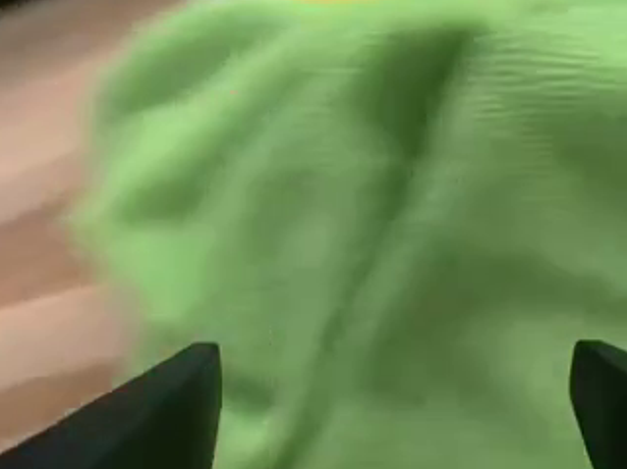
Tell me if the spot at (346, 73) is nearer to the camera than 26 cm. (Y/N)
Y
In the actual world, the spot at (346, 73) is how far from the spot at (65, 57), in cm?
approx 11.8 cm
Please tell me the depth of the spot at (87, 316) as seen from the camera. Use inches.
I'd say 8.6 in.
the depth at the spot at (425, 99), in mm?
I'd say 152 mm.
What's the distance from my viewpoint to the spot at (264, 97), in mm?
165 mm from the camera.
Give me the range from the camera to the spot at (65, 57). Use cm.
The camera is 22.2 cm from the spot at (65, 57).
